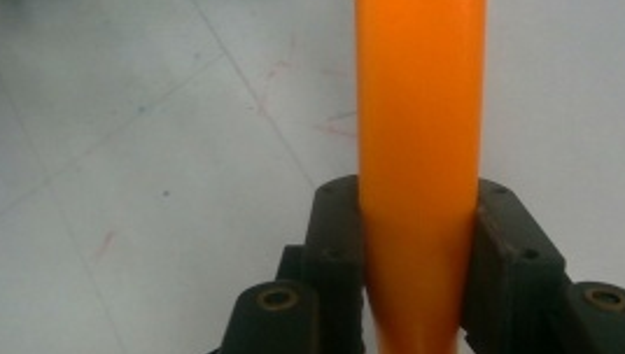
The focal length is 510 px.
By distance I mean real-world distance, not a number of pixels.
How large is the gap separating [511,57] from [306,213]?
0.302ft

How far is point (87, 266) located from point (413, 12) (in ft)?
0.57

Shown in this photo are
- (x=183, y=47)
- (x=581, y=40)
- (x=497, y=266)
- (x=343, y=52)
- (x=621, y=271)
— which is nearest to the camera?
(x=497, y=266)

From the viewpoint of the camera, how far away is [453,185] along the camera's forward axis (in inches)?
3.37

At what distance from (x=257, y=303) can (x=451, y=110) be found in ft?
0.14

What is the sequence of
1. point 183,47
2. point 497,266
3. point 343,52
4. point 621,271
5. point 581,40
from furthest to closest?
1. point 183,47
2. point 343,52
3. point 581,40
4. point 621,271
5. point 497,266

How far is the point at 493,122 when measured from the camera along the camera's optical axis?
6.73 inches

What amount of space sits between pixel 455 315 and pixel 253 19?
0.16 meters

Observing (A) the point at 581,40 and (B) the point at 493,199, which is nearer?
(B) the point at 493,199

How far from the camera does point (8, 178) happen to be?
227mm

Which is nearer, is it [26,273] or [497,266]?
[497,266]

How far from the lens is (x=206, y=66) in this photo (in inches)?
8.39

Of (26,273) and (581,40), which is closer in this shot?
(581,40)

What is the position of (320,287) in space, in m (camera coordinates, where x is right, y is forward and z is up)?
(0.001, 0.077, -0.017)

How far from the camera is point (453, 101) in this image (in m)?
0.08

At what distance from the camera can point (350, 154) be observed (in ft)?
0.60

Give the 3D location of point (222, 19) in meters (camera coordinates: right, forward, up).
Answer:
(-0.036, 0.217, 0.065)

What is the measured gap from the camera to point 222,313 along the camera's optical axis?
0.601 feet

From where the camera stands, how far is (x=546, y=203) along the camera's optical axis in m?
0.16

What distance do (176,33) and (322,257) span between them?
0.17 metres

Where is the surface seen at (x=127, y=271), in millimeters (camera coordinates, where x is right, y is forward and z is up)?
(-70, 199, -36)

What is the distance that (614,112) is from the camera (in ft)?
0.52

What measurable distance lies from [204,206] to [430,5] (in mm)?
137
